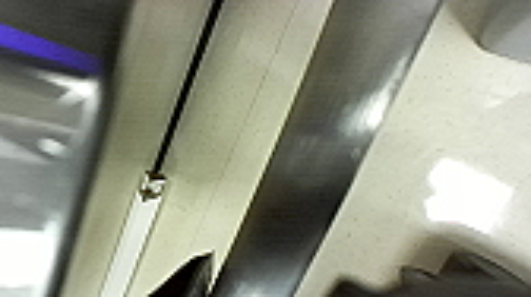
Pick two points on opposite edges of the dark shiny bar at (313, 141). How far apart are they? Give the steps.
True size ≈ 3.9 cm
Opposite edges: (285, 128), (359, 163)
Size in the image = √((359 - 285)² + (163 - 128)²) = 82 px
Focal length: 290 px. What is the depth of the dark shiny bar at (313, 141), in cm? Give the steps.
Depth = focal length × true size / size in the image = 290 × 3.9 / 82 = 13.8 cm
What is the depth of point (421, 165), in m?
0.676
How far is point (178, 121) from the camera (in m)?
0.870
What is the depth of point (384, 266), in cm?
70.9
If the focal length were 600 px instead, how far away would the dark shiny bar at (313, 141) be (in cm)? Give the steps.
Depth = focal length × true size / size in the image = 600 × 3.9 / 82 = 28.5 cm
